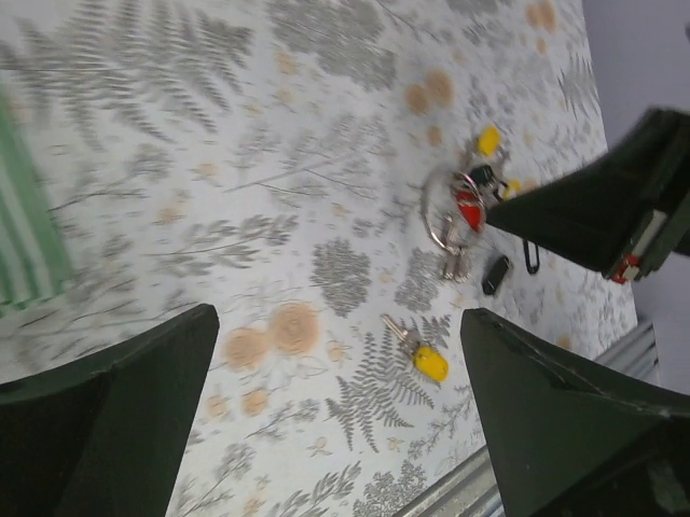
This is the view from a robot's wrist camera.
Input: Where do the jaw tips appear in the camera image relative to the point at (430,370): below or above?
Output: Above.
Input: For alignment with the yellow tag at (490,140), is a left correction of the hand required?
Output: Nope.
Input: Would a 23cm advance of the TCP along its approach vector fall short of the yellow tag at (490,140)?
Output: Yep.
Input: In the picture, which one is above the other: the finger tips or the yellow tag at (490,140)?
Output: The yellow tag at (490,140).
